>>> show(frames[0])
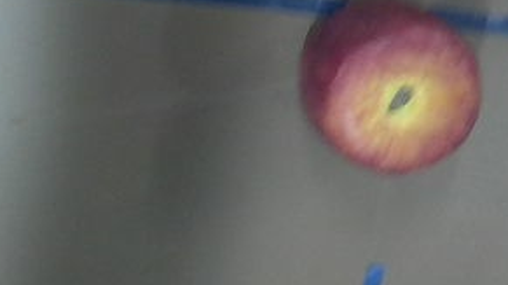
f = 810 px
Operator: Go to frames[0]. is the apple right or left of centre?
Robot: right
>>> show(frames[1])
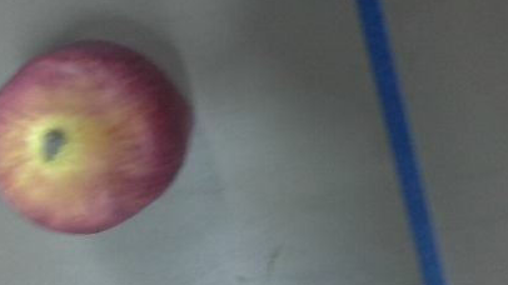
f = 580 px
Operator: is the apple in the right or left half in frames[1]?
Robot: left
